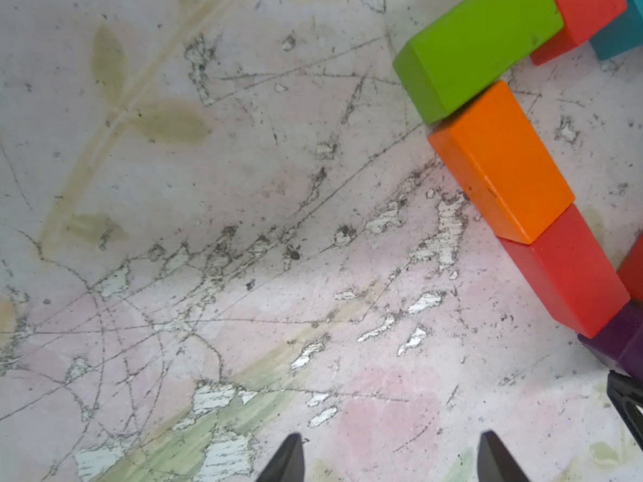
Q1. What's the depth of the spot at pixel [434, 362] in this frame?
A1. roughly 18.1 cm

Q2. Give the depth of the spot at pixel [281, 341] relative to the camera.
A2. roughly 17.7 cm

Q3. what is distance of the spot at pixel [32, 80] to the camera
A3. roughly 16.0 cm

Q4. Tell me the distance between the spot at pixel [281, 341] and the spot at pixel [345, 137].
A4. roughly 9.3 cm

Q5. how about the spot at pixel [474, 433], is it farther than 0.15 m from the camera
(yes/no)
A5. yes

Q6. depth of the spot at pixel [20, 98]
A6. roughly 16.0 cm

